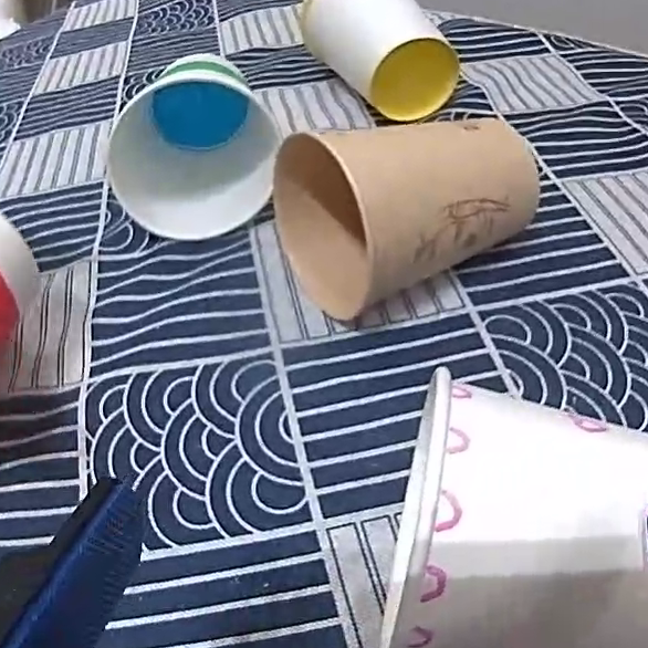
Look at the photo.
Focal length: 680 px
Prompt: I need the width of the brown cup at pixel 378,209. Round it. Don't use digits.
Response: Six centimetres.

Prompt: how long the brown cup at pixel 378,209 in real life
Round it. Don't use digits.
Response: Ten centimetres.

